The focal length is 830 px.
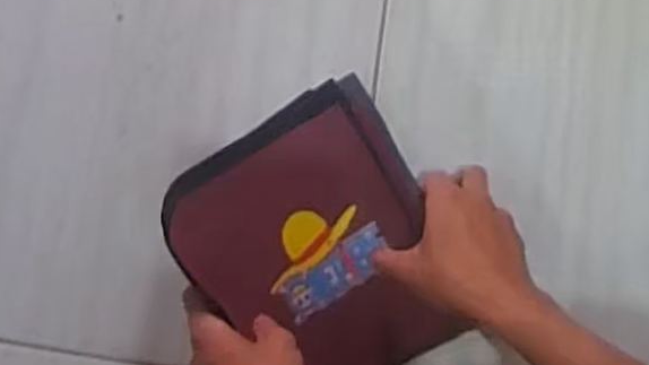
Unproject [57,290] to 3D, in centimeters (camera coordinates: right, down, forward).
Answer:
(-22.7, 9.1, 69.8)

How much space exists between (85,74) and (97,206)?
0.388ft

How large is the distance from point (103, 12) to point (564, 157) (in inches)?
16.64

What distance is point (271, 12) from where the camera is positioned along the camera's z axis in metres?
0.723

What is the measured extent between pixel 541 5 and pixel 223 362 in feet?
1.350

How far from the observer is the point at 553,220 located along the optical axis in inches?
28.32

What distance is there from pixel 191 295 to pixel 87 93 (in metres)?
0.214

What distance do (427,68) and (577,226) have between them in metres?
0.182

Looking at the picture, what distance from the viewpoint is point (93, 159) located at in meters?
0.712

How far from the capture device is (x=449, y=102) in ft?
2.361

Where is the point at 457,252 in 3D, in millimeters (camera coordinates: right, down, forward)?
(93, 49, 605)

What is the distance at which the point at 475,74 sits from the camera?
2.373 ft

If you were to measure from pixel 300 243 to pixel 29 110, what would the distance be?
0.878 feet

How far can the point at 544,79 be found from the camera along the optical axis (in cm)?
72.4

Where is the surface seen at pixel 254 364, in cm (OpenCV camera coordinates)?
(-4.8, 12.0, 56.6)

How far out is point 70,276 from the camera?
0.699m

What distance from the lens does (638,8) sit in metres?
0.730

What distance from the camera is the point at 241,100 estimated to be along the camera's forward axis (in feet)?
2.346
